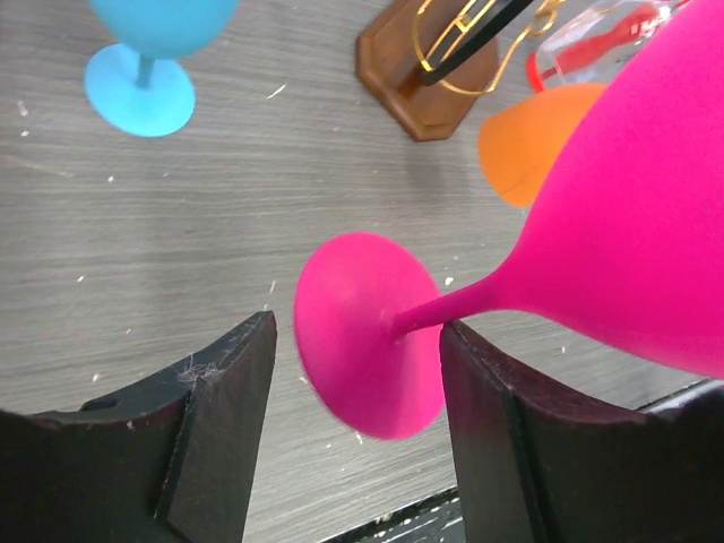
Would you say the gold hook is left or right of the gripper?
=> right
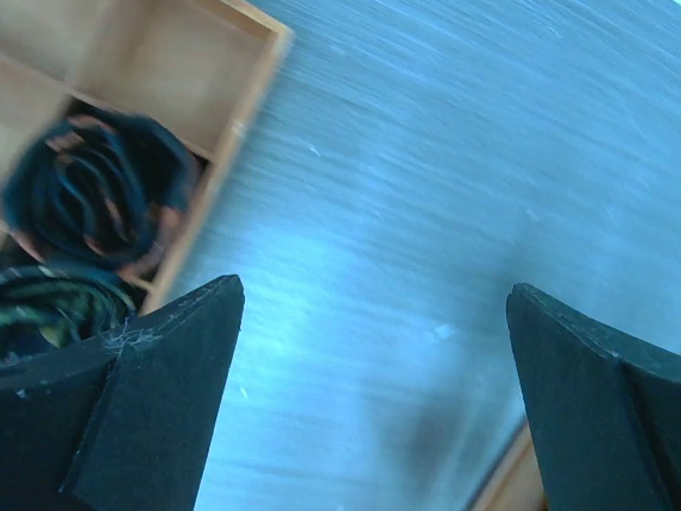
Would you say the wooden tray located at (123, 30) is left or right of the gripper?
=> left
